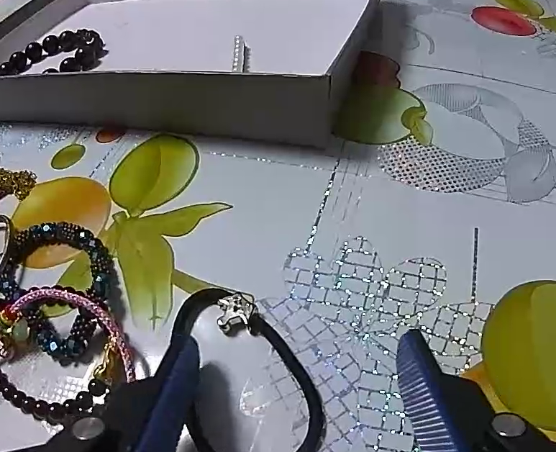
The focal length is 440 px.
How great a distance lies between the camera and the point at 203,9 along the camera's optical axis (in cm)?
30.8

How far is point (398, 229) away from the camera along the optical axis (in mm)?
157

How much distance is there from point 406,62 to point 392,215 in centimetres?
12.1

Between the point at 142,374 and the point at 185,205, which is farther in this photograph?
the point at 185,205

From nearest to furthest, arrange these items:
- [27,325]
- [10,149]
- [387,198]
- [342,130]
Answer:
1. [27,325]
2. [387,198]
3. [342,130]
4. [10,149]

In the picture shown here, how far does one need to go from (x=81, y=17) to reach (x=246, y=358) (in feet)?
1.184

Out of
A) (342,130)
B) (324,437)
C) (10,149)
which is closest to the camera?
(324,437)

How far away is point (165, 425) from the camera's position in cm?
8.4

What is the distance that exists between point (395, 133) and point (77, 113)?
16.3 centimetres

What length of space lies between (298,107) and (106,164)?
95mm

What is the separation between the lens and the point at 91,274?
0.157m

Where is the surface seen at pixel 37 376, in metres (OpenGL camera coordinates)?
(-0.083, -0.051, -0.130)

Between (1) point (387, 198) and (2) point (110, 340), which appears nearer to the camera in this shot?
(2) point (110, 340)

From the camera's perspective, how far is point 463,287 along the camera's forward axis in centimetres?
13.9

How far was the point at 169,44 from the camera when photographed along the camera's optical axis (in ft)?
0.898

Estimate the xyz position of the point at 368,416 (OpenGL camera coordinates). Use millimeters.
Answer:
(25, -53, -115)

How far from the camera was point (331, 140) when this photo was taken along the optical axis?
0.635 feet

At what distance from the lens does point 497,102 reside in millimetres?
206

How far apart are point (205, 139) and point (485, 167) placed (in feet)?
0.416

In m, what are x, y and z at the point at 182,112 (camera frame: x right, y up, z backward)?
(-0.044, 0.051, -0.194)

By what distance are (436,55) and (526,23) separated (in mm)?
112

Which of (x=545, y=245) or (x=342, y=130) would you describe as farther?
(x=342, y=130)

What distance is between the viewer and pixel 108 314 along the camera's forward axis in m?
0.129
